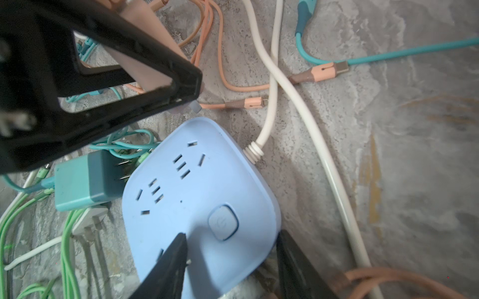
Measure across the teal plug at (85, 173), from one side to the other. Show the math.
Actual span ≈ 4.1 cm
Edges: (81, 155), (94, 205)
Span in pixels = sqrt((94 - 81)^2 + (205 - 155)^2) = 52 px
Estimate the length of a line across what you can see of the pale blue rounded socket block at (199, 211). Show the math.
Actual span ≈ 9.8 cm
Edges: (134, 264), (255, 167)
Span in pixels = sqrt((255 - 134)^2 + (264 - 167)^2) = 155 px
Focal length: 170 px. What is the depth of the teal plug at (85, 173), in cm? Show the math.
Distance = focal length * actual span / span in pixels = 170 * 4.1 / 52 = 13.4 cm
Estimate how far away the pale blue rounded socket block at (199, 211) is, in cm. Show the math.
Distance = focal length * actual span / span in pixels = 170 * 9.8 / 155 = 10.7 cm
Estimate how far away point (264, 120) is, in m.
0.131
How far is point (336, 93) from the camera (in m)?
0.116
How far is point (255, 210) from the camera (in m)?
0.089
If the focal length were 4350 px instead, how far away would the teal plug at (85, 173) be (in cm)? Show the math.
Distance = focal length * actual span / span in pixels = 4350 * 4.1 / 52 = 343.0 cm
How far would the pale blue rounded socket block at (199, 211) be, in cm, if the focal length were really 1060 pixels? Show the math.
Distance = focal length * actual span / span in pixels = 1060 * 9.8 / 155 = 67.0 cm
